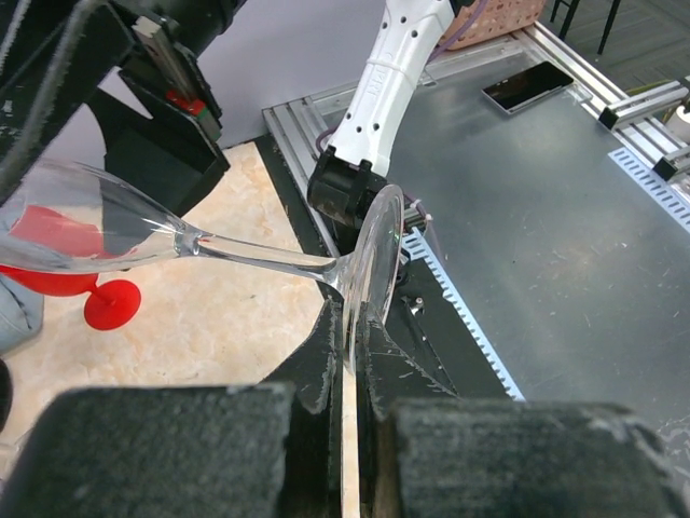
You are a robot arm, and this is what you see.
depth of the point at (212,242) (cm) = 16.4
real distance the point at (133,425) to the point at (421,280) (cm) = 53.6
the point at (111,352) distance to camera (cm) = 52.7
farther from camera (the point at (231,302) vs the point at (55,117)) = point at (231,302)
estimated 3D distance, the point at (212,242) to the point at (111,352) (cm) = 45.6
